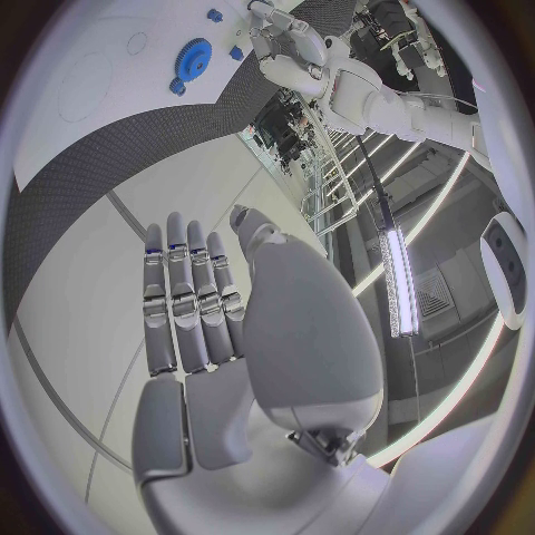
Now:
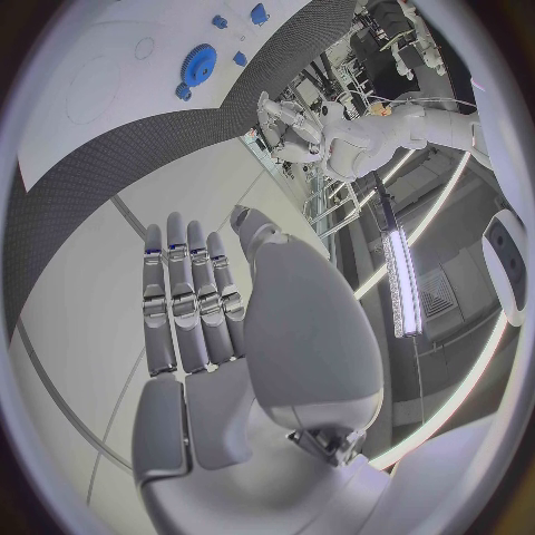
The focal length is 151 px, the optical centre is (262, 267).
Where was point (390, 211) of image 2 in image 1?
[388, 210]
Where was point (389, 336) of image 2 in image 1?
[386, 335]
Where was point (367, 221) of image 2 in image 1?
[364, 220]
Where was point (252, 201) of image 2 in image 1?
[249, 198]
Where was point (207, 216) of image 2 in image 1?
[206, 216]
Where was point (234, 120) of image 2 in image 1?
[231, 117]
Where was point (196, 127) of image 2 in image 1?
[192, 123]
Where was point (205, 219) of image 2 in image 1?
[205, 218]
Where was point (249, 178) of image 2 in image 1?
[246, 176]
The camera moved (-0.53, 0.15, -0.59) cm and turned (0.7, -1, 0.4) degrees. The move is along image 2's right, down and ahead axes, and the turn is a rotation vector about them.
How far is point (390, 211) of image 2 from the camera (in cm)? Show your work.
Match in image 1: (388, 210)
Lens distortion: too large to triangulate
Depth by eye ≈ 53.7 cm
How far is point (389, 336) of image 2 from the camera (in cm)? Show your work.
Match in image 1: (386, 335)
Lens distortion: too large to triangulate
Depth by eye ≈ 121.0 cm
